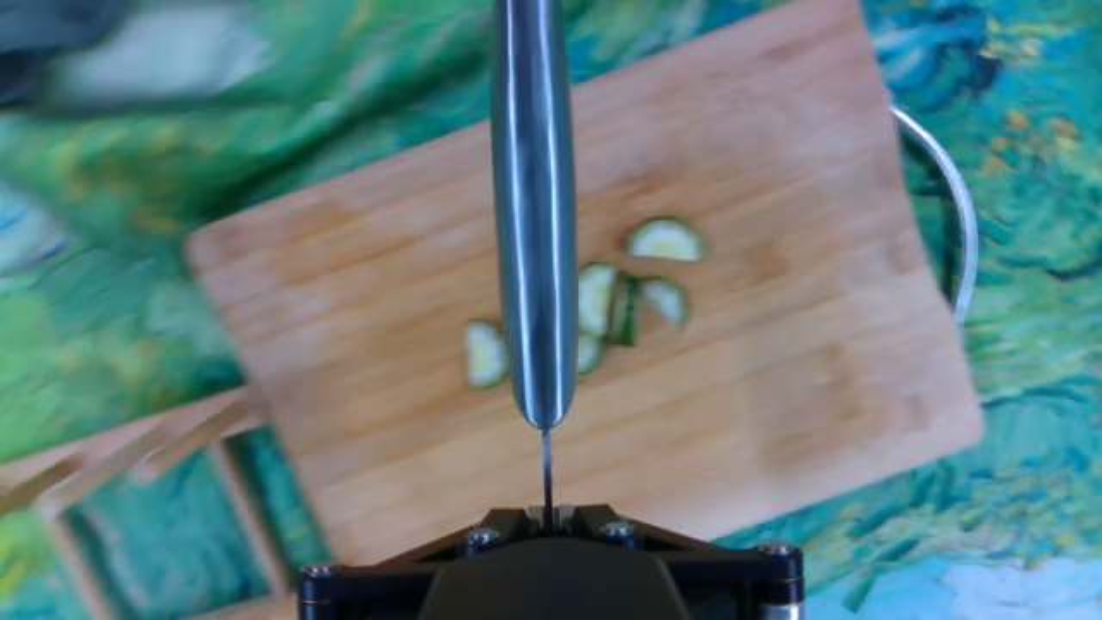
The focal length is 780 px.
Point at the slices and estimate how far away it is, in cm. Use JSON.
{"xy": [593, 310], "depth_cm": 37.3}
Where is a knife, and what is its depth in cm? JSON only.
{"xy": [536, 205], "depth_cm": 15.2}
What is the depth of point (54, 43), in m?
0.356
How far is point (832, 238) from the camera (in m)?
0.381
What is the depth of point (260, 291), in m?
0.376
